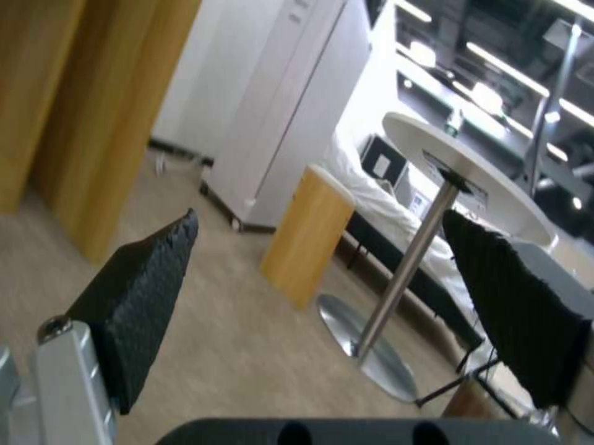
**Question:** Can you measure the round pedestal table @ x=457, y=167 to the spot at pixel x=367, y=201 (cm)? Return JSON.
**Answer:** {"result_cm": 115}

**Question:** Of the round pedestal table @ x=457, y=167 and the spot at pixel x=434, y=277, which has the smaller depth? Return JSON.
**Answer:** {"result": "round pedestal table @ x=457, y=167"}

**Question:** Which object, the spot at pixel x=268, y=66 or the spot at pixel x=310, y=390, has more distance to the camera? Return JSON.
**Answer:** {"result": "spot at pixel x=268, y=66"}

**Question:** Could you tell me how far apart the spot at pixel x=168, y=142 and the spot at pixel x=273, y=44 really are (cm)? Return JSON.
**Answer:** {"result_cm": 70}

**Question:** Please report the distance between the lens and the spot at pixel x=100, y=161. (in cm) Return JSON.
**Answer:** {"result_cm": 68}

